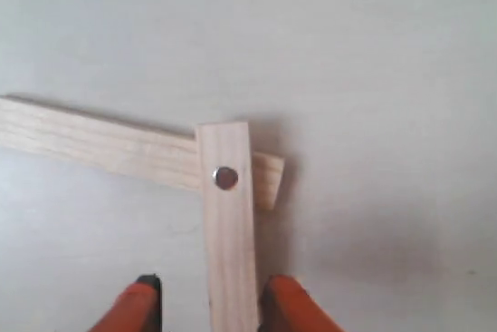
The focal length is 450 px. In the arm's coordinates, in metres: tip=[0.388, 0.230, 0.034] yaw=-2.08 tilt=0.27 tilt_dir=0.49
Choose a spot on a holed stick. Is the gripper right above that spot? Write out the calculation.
Holed stick: at (228, 263)
Going straight down, the gripper lands at: (233, 270)
Gap right in the image ≈ -0.001 m
Gap up in the image ≈ 0.003 m
Image right, in the arm's axes = (cos(yaw), sin(yaw)) = (cos(-2.08), sin(-2.08)) = (-0.487, -0.873)
Image up, in the arm's axes = (-sin(yaw), cos(yaw)) = (0.873, -0.487)
Move = gap right × image right + gap up × image up = -0.001 × (-0.487, -0.873) + 0.003 × (0.873, -0.487) = (0.003, -0.001) m
New position = tip + move = (0.388, 0.230) + (0.003, -0.001) = (0.391, 0.229) m
Length of the move = √(0.003² + (-0.001)²) = 0.003 m
Lined up (within 0.02 m)? 0.003 < 0.02, so yes
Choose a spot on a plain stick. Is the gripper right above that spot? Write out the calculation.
Plain stick: at (97, 142)
Going straight down, the gripper lands at: (233, 270)
Gap right in the image ≈ -0.052 m
Gap up in the image ≈ 0.037 m
Image right, in the arm's axes = (cos(yaw), sin(yaw)) = (cos(-2.08), sin(-2.08)) = (-0.487, -0.873)
Image up, in the arm's axes = (-sin(yaw), cos(yaw)) = (0.873, -0.487)
Move = gap right × image right + gap up × image up = -0.052 × (-0.487, -0.873) + 0.037 × (0.873, -0.487) = (0.058, 0.027) m
New position = tip + move = (0.388, 0.230) + (0.058, 0.027) = (0.446, 0.257) m
Length of the move = √(0.058² + 0.027²) = 0.064 m
Lined up (within 0.02 m)? 0.064 ≥ 0.02, so no
